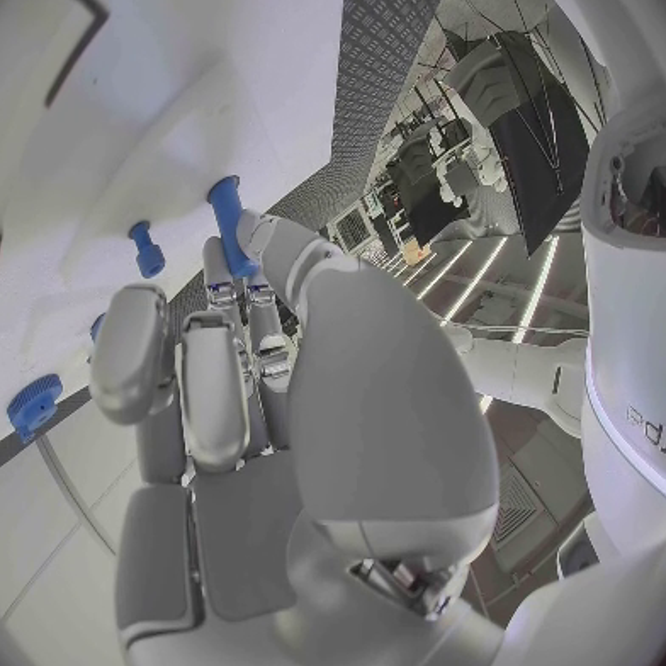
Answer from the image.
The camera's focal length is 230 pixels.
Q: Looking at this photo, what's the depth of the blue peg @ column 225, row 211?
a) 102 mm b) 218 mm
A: a) 102 mm
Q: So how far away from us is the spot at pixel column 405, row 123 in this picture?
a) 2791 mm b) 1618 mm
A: b) 1618 mm
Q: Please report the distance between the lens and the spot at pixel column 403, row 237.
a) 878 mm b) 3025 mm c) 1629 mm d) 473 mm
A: b) 3025 mm
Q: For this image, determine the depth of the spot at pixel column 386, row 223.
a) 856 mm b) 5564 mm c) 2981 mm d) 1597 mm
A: c) 2981 mm
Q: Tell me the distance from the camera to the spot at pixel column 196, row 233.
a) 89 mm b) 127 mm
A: b) 127 mm
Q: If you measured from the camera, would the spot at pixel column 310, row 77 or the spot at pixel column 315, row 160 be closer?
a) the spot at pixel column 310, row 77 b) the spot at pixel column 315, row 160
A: a) the spot at pixel column 310, row 77
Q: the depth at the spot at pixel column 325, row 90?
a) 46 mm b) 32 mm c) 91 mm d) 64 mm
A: c) 91 mm
